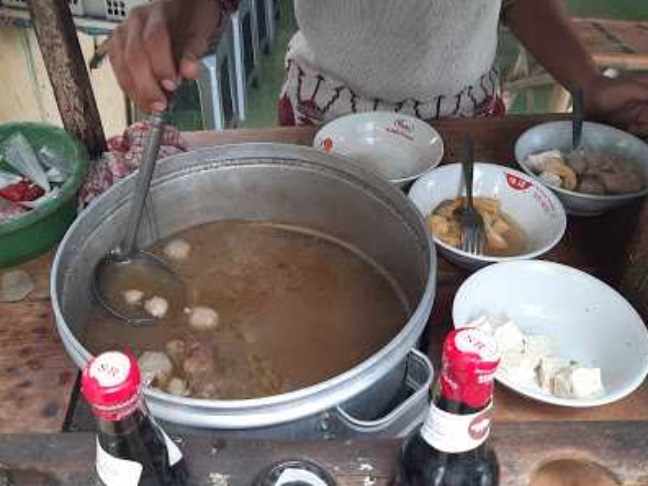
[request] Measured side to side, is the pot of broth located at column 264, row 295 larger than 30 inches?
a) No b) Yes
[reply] a
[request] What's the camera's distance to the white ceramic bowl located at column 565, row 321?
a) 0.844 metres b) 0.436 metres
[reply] a
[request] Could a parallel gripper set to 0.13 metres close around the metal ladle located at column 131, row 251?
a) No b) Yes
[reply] b
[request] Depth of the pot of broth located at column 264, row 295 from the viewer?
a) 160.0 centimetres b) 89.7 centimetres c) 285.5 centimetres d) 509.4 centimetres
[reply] b
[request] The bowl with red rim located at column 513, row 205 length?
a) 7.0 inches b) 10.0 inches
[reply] a
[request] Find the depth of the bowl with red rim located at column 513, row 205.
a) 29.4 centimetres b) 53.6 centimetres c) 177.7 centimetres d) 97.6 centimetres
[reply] d
